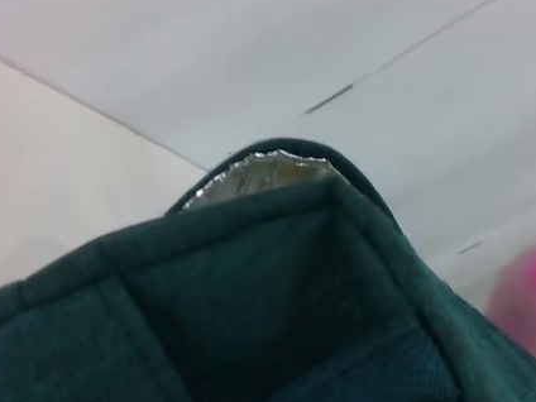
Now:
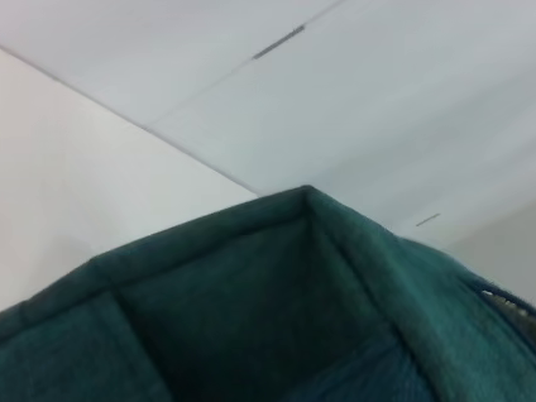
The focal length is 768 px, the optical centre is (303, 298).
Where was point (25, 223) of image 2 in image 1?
hidden
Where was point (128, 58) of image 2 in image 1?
[199, 115]
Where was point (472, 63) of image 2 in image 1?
[507, 110]
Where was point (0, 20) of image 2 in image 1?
[97, 89]
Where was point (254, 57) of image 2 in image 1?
[307, 112]
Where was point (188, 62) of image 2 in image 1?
[250, 117]
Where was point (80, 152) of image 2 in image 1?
[157, 196]
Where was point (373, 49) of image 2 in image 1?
[414, 101]
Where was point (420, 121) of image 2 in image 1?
[459, 160]
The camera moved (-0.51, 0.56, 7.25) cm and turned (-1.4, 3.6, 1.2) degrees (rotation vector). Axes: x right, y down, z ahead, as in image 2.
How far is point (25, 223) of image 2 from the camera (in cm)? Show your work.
Same point in image 1: hidden, so can't triangulate
Depth by eye ≈ 38.7 cm
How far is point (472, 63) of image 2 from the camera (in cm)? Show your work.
Same point in image 1: (507, 110)
Lens distortion: small
With the camera's turn undone = (507, 110) rotated by (1.4, -3.6, -1.2) degrees = (453, 89)
Parallax in y = 89 - 63 = 26 px
Pixels from centre = 89 - 298 = -209 px
Depth = (focal length * move down - pixels from centre * move ahead) / parallax = (768 * 0.56 - (-209) * 7.25) / 26 = (430.08 - (-1515.25)) / 26 = 1945.33 / 26 = 74.8 cm
